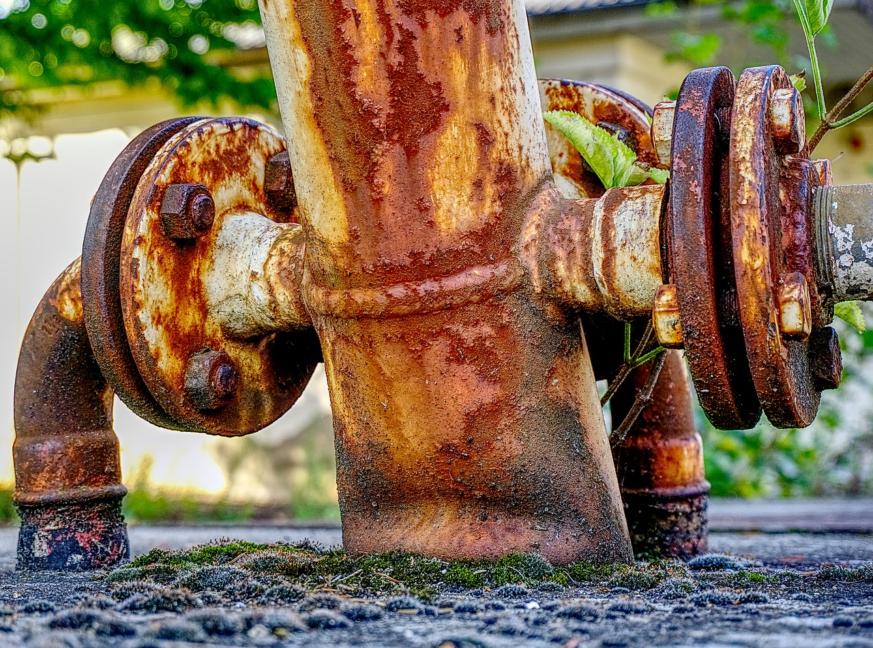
**Question:** Tell me which of the curved pipe elbow at (65, 440) and the rusted bolt at (794, 305) is more distant from the lens.
[a] the curved pipe elbow
[b] the rusted bolt
**Answer:** [a]

**Question:** Distance of the point at (711, 215) from the lens?
[a] 66.2 cm
[b] 127.9 cm
**Answer:** [a]

**Question:** Let me know the depth of the corroded metal disc at (709, 251).
[a] 33.3 cm
[b] 65.3 cm
**Answer:** [b]

**Question:** Say how far the curved pipe elbow at (65, 440) is from the rusted bolt at (794, 305).
[a] 159.4 cm
[b] 103.3 cm
[c] 43.4 cm
[d] 66.9 cm
**Answer:** [c]

**Question:** Please report the distance between the lens and the point at (431, 125).
[a] 119.4 cm
[b] 195.6 cm
[c] 72.9 cm
**Answer:** [c]

**Question:** Looking at this photo, what's the depth of the point at (469, 203)?
[a] 134.4 cm
[b] 73.6 cm
[c] 40.3 cm
[d] 245.5 cm
**Answer:** [b]

**Question:** Camera-to-point at (429, 355) range?
[a] 136.7 cm
[b] 73.6 cm
[c] 21.3 cm
[d] 39.6 cm
**Answer:** [b]

**Question:** distance between the point at (711, 215) and the corroded metal disc at (709, 251)?
[a] 3.5 cm
[b] 6.8 cm
[c] 1.8 cm
**Answer:** [c]

